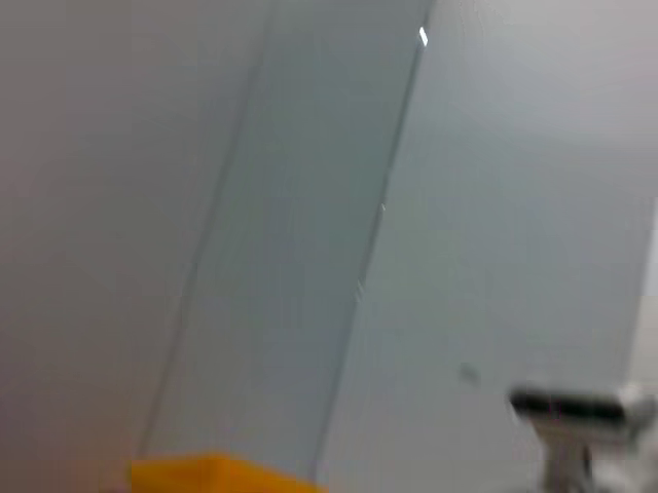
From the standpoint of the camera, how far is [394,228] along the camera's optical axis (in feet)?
3.334

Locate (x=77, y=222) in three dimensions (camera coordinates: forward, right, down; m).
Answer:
(0.517, -0.200, -0.022)

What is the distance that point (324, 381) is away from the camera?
0.965m

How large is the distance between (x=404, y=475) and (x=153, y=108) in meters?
0.643

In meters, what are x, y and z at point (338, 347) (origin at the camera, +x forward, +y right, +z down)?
(0.988, 0.026, 0.156)

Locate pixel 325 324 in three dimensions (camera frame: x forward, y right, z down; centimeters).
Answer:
(93.4, 0.5, 11.2)

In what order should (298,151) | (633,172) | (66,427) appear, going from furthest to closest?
(633,172)
(298,151)
(66,427)

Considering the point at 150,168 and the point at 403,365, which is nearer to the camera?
the point at 150,168

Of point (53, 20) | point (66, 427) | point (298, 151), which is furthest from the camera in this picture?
point (298, 151)

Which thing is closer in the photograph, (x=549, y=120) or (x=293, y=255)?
(x=293, y=255)

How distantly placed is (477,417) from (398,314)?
7.46 inches

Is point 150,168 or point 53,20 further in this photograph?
point 150,168

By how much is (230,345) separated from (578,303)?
0.492m

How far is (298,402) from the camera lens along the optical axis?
905 mm

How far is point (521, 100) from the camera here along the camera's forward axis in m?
0.982

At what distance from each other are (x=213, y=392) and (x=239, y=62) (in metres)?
0.367

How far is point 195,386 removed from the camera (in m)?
0.685

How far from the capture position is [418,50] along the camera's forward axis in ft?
3.435

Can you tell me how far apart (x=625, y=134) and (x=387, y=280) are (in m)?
0.408

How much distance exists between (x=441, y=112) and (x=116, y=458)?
28.29 inches

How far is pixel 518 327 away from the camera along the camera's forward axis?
0.909 metres

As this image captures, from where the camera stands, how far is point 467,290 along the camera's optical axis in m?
0.948

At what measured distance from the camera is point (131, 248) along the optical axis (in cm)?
57.1
